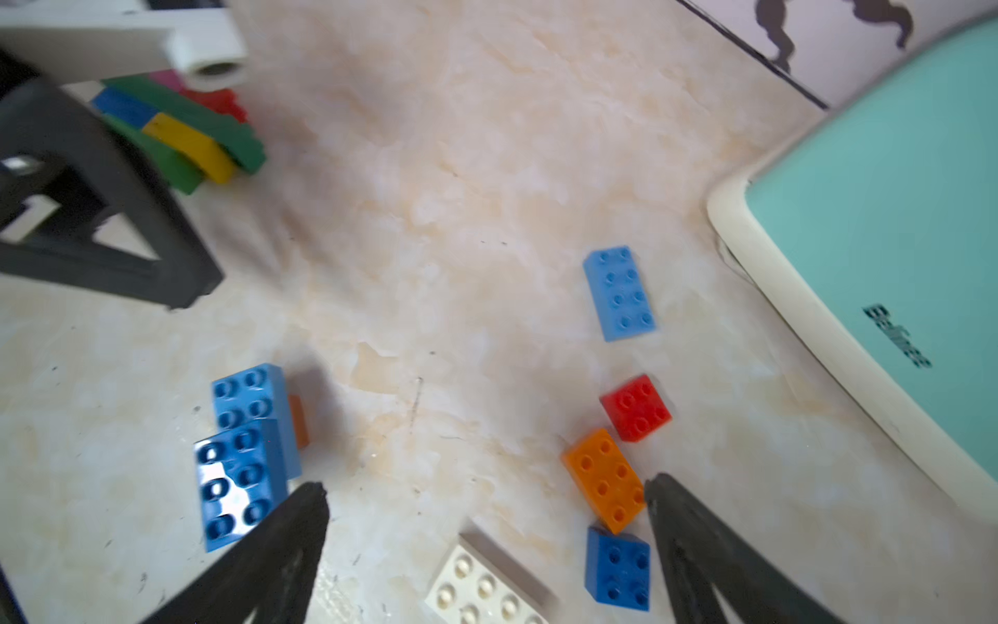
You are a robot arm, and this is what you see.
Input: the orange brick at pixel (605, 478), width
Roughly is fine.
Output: 3 centimetres.
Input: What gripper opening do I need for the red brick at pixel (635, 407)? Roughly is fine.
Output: 4 centimetres.
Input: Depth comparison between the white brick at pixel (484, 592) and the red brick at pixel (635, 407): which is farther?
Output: The red brick.
